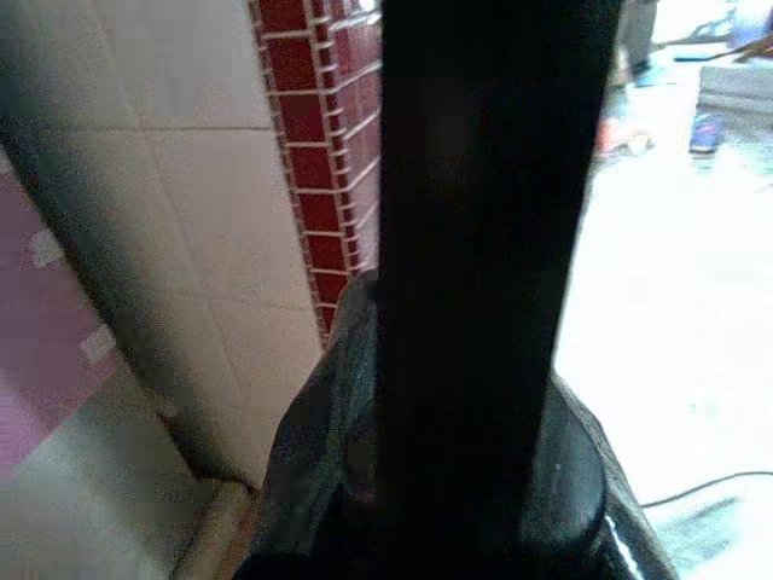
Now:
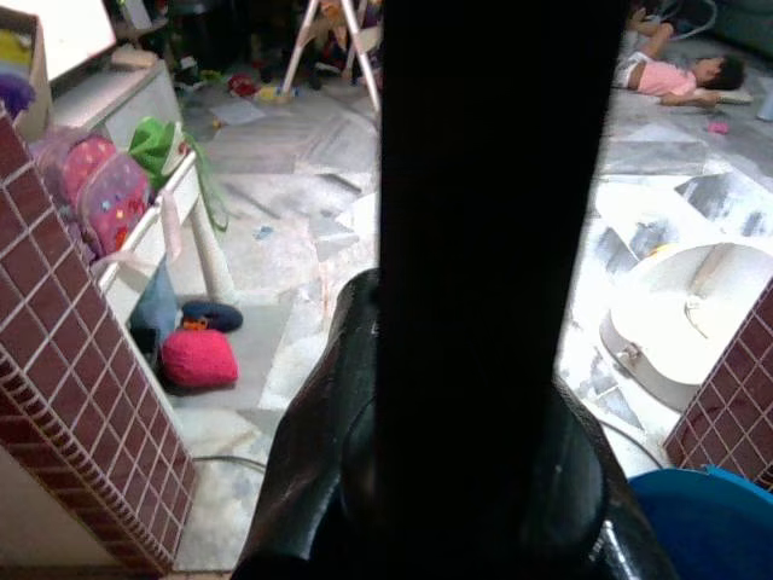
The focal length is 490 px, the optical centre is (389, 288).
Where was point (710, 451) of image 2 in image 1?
out of view
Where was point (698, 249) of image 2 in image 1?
out of view
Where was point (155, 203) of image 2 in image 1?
hidden
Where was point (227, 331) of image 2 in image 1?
hidden
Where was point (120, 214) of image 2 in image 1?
hidden
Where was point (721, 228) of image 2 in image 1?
out of view
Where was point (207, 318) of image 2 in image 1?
hidden
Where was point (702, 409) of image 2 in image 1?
out of view
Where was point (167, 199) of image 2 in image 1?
hidden
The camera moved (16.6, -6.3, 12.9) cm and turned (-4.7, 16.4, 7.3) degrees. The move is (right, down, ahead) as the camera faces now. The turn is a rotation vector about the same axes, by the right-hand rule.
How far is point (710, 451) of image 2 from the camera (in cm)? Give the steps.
In image 1: out of view, so can't triangulate
Depth by eye: about 77.0 cm
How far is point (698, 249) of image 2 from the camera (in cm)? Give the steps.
In image 1: out of view, so can't triangulate
Depth by eye: about 106.3 cm
